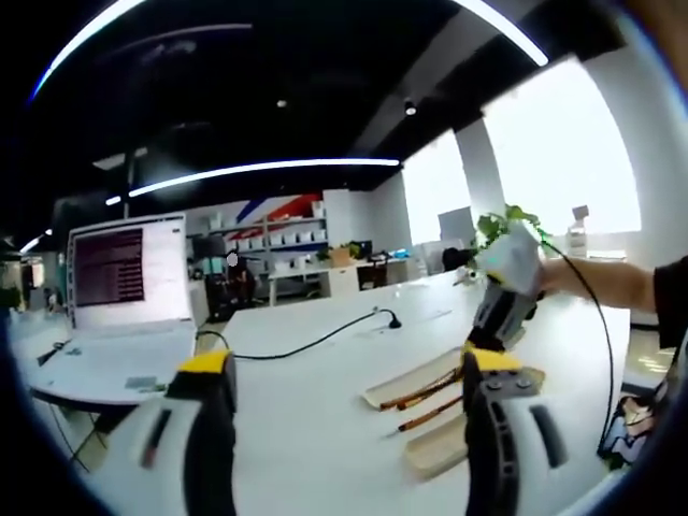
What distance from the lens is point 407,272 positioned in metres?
3.267

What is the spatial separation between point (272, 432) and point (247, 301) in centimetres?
426.1

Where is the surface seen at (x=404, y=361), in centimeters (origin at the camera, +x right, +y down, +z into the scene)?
(10.8, 21.7, 41.2)

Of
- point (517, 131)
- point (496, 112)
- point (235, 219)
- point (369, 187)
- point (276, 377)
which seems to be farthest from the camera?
point (369, 187)

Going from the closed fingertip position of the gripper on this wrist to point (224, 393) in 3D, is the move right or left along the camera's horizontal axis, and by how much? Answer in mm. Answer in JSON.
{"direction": "left", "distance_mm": 52}

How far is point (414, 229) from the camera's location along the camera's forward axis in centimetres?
427.3

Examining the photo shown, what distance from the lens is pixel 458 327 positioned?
1.732ft

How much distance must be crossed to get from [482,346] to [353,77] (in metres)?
2.756

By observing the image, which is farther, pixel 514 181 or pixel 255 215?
pixel 255 215

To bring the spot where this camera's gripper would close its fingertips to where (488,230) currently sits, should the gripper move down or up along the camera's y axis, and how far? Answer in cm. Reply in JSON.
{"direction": "up", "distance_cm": 16.6}

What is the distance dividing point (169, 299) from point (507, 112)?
3288mm

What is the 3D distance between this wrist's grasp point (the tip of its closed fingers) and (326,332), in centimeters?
55.2

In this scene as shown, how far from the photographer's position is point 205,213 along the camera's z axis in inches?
173.41

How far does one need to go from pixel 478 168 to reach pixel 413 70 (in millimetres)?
1539

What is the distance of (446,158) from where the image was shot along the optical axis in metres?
3.134

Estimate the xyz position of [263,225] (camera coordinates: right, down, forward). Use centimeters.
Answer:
(-200.9, -68.6, 486.9)

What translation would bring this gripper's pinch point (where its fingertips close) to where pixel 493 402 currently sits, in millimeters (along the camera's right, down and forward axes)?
(56, 4, -67)

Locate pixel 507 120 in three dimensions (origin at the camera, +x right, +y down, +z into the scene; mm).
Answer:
(1918, -1643, 1880)

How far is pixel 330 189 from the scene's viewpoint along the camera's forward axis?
5.393 meters

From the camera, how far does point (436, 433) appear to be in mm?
198

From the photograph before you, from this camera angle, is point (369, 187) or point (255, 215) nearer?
point (255, 215)

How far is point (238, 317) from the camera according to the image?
34.22 inches

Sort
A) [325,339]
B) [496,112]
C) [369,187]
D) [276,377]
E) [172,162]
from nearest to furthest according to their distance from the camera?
[276,377] → [325,339] → [496,112] → [172,162] → [369,187]

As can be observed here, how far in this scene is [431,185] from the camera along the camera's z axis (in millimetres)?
3618

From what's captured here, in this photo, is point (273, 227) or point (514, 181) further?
point (273, 227)

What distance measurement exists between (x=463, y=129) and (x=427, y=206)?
5.200 feet

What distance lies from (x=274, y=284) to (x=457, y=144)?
3362mm
